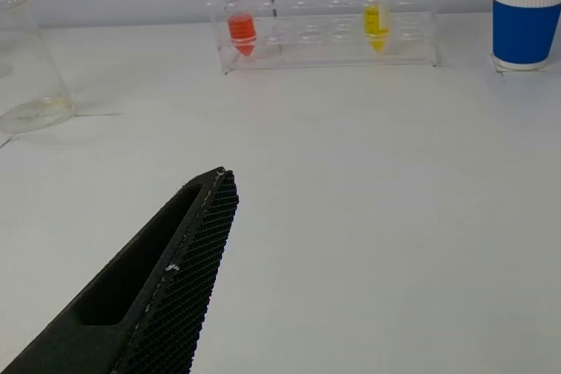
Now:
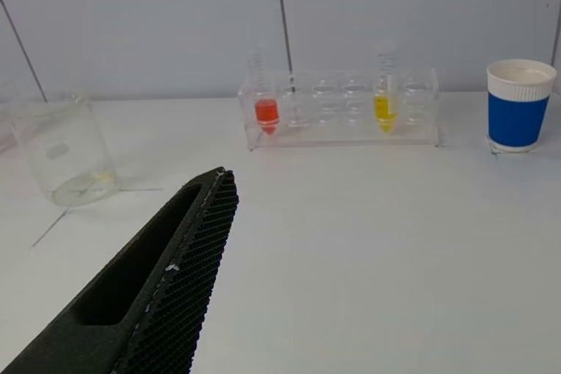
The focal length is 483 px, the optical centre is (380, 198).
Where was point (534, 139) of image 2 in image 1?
[544, 55]
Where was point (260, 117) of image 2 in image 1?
[234, 34]
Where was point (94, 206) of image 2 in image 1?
[44, 133]
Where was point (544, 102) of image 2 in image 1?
[557, 9]
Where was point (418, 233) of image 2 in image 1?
[415, 154]
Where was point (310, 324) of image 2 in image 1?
[289, 251]
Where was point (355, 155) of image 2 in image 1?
[342, 76]
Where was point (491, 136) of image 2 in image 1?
[495, 53]
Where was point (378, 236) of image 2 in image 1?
[369, 158]
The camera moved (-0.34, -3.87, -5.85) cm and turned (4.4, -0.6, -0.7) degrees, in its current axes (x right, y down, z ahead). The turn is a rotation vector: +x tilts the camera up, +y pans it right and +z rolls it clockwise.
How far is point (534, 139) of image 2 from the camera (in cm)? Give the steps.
In image 1: (544, 55)
Lens distortion: small
With the camera's turn undone = (544, 55) rotated by (-4.4, 0.6, 0.7) degrees = (548, 96)
Shift in y = 96 - 139 = -43 px
Pixels from centre = 96 - 198 = -102 px
Depth = (focal length * move down - pixels from centre * move ahead) / shift = (483 * (-3.87) - (-102) * (-5.85)) / (-43) = (-1869.21 - 596.7) / (-43) = -2465.91 / (-43) = 57.3 cm
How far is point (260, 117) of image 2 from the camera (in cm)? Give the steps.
In image 1: (234, 34)
Lens distortion: small
With the camera's turn undone = (234, 34) rotated by (-4.4, 0.6, 0.7) degrees = (244, 73)
Shift in y = 73 - 117 = -44 px
Pixels from centre = 73 - 198 = -125 px
Depth = (focal length * move down - pixels from centre * move ahead) / shift = (483 * (-3.87) - (-125) * (-5.85)) / (-44) = (-1869.21 - 731.25) / (-44) = -2600.46 / (-44) = 59.1 cm
